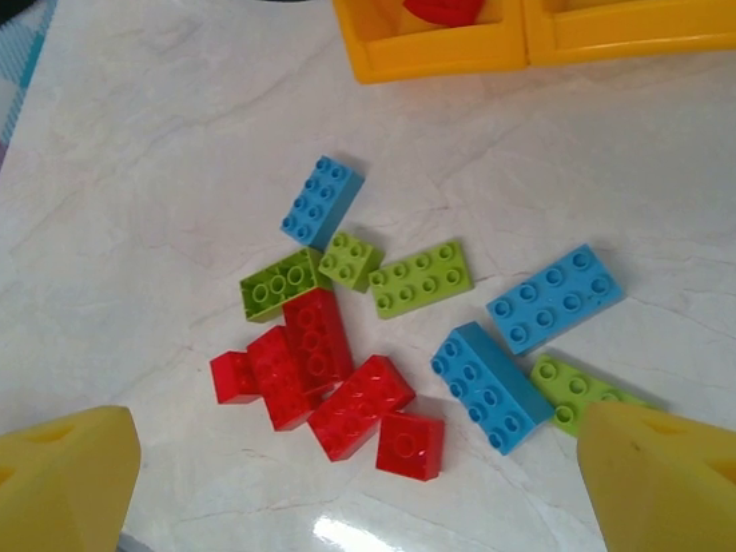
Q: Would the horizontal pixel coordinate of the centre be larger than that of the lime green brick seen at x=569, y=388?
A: No.
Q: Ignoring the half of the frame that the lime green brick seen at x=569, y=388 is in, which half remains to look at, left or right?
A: Left.
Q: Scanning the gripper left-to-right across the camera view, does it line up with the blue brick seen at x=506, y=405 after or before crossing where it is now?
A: After.
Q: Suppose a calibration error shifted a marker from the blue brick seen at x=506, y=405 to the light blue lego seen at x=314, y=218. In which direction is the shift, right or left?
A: Left.
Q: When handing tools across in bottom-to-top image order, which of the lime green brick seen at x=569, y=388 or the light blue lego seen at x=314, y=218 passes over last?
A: The light blue lego.
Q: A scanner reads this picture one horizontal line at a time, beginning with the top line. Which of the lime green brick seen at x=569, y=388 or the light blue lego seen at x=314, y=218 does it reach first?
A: The light blue lego.
